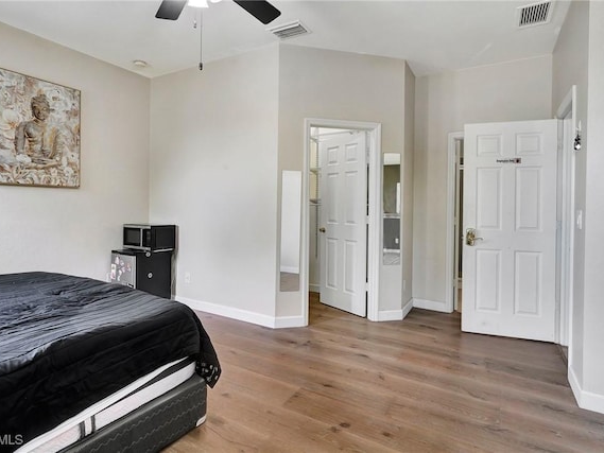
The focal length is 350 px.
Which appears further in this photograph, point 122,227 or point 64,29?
point 122,227

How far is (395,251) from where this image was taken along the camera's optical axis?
12.9 feet

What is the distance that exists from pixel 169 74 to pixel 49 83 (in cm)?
130

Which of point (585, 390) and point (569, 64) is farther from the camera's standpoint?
point (569, 64)

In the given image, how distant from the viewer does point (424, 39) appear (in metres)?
3.40

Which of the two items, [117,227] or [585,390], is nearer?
[585,390]

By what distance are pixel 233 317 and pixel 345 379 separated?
167 cm

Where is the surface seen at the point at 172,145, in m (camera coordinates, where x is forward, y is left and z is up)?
(4.25, 1.59, 0.99)

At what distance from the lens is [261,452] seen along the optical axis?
1.73 m

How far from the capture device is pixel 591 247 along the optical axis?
2212 millimetres

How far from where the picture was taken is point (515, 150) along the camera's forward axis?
3403 millimetres

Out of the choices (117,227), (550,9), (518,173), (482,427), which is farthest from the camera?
(117,227)

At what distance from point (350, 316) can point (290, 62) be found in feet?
9.14

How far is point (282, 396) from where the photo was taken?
226cm

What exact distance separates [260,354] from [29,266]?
242cm

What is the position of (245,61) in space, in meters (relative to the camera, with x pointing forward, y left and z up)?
(3.68, 0.60, 1.74)

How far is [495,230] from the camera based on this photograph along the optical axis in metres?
3.50

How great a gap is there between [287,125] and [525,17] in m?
2.21

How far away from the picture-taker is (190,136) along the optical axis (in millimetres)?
4104

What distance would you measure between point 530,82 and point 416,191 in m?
1.58

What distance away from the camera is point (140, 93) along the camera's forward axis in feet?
14.1

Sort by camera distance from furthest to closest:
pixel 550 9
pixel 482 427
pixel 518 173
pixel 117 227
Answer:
pixel 117 227 > pixel 518 173 > pixel 550 9 > pixel 482 427

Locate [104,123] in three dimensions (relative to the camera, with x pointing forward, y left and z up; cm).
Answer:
(394, 226, 118)
